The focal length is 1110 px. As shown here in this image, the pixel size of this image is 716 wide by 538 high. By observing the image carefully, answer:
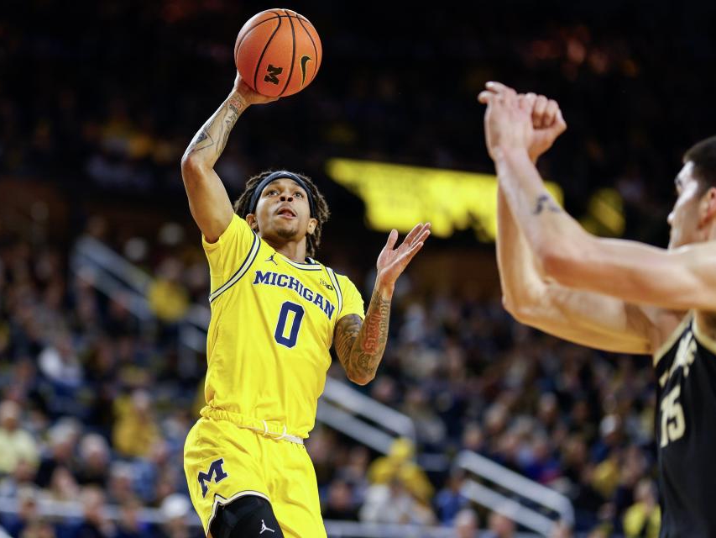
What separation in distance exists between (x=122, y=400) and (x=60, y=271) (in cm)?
522

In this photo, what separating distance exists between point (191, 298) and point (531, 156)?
14813 mm

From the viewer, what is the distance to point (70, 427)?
12.0 metres

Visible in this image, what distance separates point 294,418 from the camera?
17.1 ft

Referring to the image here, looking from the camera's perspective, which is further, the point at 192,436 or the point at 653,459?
the point at 653,459

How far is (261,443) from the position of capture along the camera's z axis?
16.7 feet

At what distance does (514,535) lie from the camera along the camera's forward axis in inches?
506

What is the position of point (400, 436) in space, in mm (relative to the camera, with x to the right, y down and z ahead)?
(591, 2311, 15344)

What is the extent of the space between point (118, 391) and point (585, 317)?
11056 mm

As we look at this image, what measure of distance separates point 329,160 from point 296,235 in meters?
15.6

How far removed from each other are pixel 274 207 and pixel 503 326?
15289mm

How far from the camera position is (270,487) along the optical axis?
199 inches

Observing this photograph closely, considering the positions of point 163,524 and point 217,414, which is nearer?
point 217,414

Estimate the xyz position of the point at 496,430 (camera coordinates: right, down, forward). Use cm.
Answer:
(192, 224, 1542)

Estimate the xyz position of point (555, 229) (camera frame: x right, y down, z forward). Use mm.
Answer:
(512, -103, 2889)

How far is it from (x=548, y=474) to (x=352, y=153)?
8.64 metres

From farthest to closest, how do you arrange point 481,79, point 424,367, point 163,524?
point 481,79, point 424,367, point 163,524

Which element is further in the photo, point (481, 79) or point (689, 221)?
point (481, 79)

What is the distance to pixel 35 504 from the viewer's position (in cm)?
1021

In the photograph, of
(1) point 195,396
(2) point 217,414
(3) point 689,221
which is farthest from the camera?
(1) point 195,396

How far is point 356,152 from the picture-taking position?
21485 millimetres

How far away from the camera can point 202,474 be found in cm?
505

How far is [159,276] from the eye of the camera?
18.0 m
